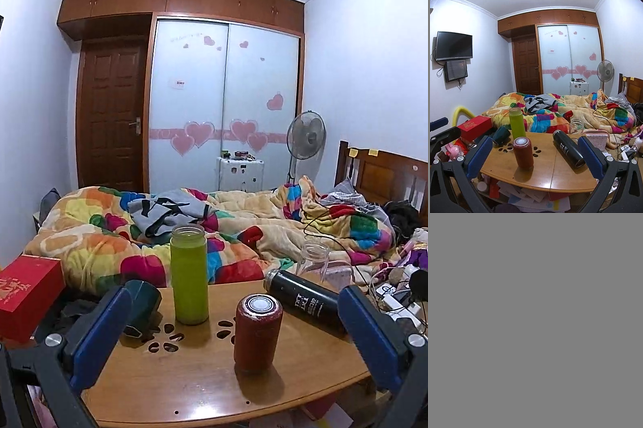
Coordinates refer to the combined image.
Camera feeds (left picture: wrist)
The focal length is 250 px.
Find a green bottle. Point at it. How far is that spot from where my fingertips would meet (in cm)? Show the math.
Where the fingertips would meet: at (235, 281), depth ≈ 13.1 cm
Green bottle: at (189, 275), depth ≈ 40.3 cm
Forward = object depth − fingertip depth = 40.3 − 13.1 = 27.2 cm
Right of the fingertips ≈ -7.7 cm
Down from the fingertips ≈ 6.2 cm
Distance = √(forward² + right² + down²) = √(27.2² + (-7.7)² + 6.2²) = 28.9 cm
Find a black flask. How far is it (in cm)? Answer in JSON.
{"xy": [306, 306], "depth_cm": 45.4}
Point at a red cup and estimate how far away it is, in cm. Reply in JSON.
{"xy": [258, 332], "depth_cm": 29.3}
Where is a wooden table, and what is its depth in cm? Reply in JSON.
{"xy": [195, 393], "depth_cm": 29.3}
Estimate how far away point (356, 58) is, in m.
1.558
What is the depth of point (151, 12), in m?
1.693
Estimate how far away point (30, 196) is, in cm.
157.4
